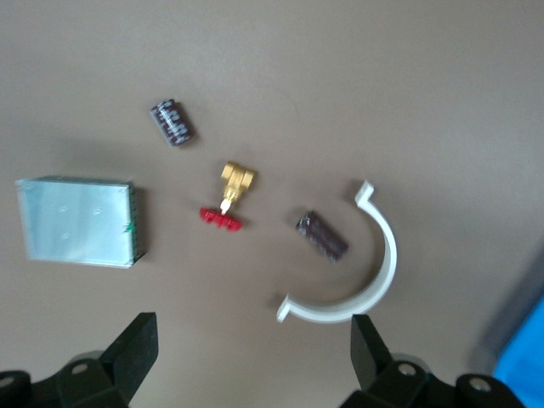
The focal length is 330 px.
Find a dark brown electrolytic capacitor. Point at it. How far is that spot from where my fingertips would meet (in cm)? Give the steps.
Where the fingertips would meet: pixel (254, 332), depth ≈ 16.4 cm
Dark brown electrolytic capacitor: pixel (312, 225), depth ≈ 39.0 cm
Forward = object depth − fingertip depth = 39.0 − 16.4 = 22.6 cm
Right of the fingertips ≈ 5.5 cm
Down from the fingertips ≈ -4.1 cm
Straight-line distance = √(forward² + right² + down²) = √(22.6² + 5.5² + (-4.1)²) = 23.6 cm
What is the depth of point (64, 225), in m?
0.38
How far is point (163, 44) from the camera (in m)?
0.36
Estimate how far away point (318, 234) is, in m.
0.39
